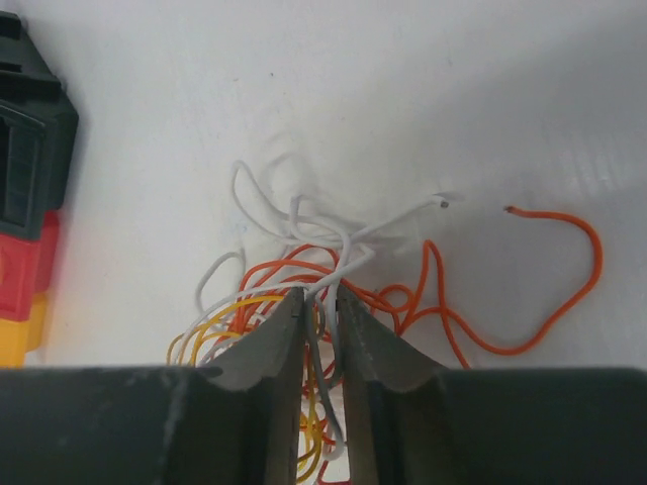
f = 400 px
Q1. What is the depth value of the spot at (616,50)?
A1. It's about 9.5 cm away.

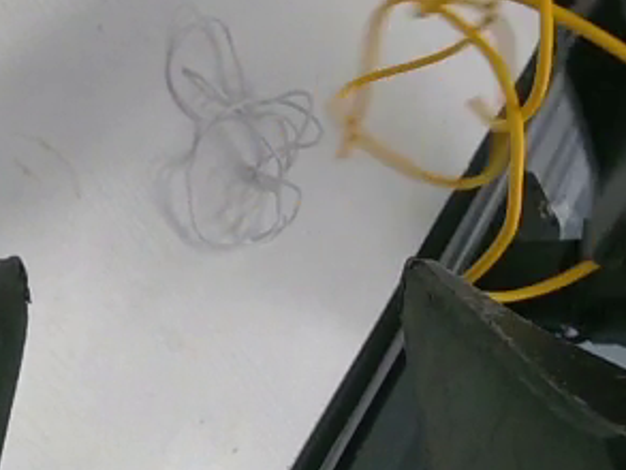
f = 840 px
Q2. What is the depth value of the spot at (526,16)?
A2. It's about 73.9 cm away.

